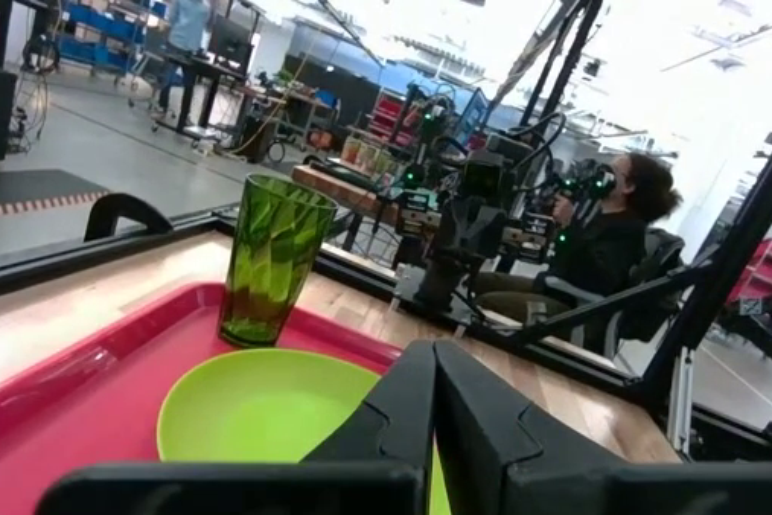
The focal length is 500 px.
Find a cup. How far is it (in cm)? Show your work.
Location: (285, 220)
Edge pixels: (232, 255), (307, 274)
Span in the image = sqrt((307 - 232)^2 + (274 - 255)^2) = 77 px
Real span ≈ 7.1 cm
Depth = focal length * real span / span in the image = 500 * 7.1 / 77 = 46.1 cm
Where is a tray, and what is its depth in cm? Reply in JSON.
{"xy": [69, 418], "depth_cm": 32.0}
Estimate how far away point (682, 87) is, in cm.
485.4
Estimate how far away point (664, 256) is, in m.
2.14
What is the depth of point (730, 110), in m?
4.60
